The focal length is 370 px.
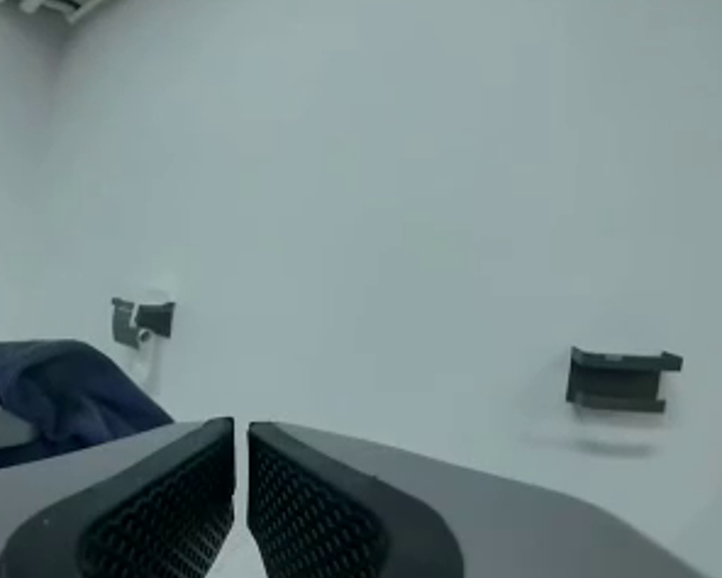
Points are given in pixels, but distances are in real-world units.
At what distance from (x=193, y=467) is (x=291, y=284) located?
0.768 metres

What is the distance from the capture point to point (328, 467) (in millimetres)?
84

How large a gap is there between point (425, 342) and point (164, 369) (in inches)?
28.18

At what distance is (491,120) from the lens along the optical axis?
0.717 m

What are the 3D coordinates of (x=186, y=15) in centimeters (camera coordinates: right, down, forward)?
(-56.8, -98.4, 100.5)

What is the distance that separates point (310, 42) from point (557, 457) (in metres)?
1.071

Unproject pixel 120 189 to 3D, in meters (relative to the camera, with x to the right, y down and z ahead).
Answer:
(-0.814, -0.340, 1.057)

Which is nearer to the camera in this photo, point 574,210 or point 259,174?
point 574,210

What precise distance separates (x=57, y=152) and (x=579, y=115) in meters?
1.915

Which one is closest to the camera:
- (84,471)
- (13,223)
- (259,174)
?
(84,471)

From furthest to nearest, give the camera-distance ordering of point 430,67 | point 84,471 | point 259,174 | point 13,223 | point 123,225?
1. point 13,223
2. point 123,225
3. point 259,174
4. point 430,67
5. point 84,471

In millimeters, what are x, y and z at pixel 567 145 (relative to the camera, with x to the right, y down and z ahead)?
(404, -257, 673)

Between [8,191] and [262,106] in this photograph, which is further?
[8,191]

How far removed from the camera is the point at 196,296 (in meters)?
0.925

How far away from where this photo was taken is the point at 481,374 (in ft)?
2.326

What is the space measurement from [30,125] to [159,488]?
6.790 ft

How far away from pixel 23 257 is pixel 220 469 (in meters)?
1.912

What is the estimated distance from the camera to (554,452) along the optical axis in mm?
659

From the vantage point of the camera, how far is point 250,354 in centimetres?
86.3

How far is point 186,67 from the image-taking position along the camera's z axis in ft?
3.242

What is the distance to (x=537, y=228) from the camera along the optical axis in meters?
0.689

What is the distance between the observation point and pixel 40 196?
1270 mm

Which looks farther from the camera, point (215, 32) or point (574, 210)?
point (215, 32)
